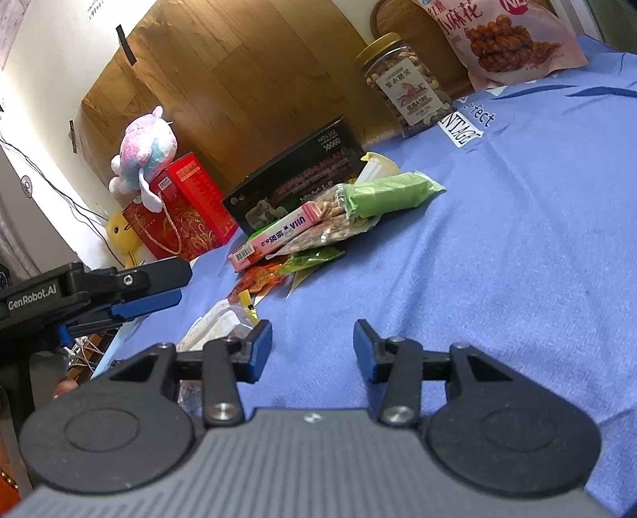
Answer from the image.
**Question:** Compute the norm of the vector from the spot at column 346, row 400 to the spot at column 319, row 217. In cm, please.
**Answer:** around 19.4 centimetres

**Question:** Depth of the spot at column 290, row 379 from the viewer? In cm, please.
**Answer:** around 18.1 centimetres

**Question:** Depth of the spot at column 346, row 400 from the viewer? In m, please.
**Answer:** around 0.143 metres

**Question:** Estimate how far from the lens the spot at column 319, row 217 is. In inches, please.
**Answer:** around 11.8 inches

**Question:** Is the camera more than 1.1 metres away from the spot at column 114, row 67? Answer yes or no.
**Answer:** no

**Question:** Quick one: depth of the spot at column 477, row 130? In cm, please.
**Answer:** around 26.9 centimetres

